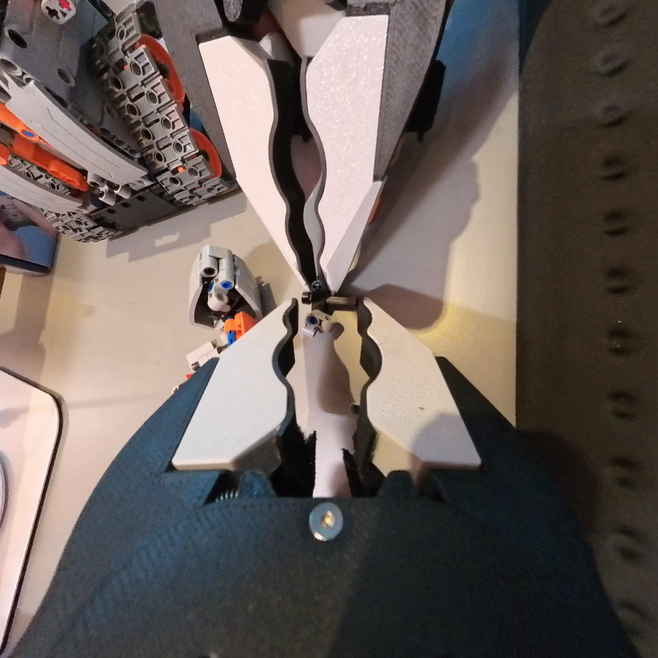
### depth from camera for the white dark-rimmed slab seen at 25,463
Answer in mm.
248

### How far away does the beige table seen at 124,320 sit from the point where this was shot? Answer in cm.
22.9

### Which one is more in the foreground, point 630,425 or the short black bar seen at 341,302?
point 630,425

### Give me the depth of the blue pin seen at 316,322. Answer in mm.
154

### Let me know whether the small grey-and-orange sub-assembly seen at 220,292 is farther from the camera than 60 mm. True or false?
True.

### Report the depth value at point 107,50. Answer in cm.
14.2

